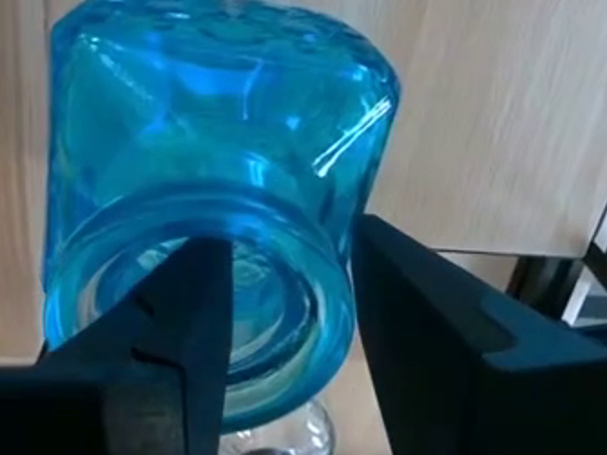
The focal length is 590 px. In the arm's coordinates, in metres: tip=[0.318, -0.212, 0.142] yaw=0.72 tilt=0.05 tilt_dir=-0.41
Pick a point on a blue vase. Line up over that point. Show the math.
Blue vase: pixel (229, 96)
Where the gripper would land: (295, 242)
Gap right in the image ≈ -0.012 m
Gap up in the image ≈ 0.021 m
Image right, in the arm's axes = (cos(yaw), sin(yaw)) = (cos(0.72), sin(0.72)) = (0.752, 0.659)
Image up, in the arm's axes = (-sin(yaw), cos(yaw)) = (-0.659, 0.752)
Move = gap right * image right + gap up * image up = -0.012 * (0.752, 0.659) + 0.021 * (-0.659, 0.752) = (-0.023, 0.008) m
Goal = tip + move = (0.318, -0.212) + (-0.023, 0.008) = (0.295, -0.204) m
Distance to move = sqrt((-0.023)^2 + 0.008^2) = 0.024 m
Lined up already (within 0.02 m)? 0.024 >= 0.02, so no
